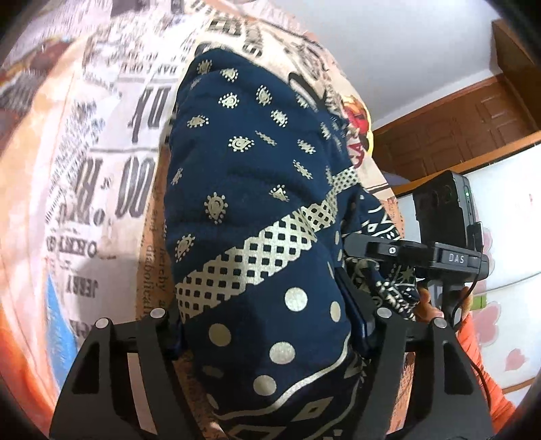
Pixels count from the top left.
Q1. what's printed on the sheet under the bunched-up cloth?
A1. it has newspaper-style lettering along with little flowers and leaves.

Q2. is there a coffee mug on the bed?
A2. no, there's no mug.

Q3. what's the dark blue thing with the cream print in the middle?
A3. it's a piece of crumpled fabric that looks like a garment.

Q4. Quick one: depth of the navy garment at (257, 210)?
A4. around 0.08 m

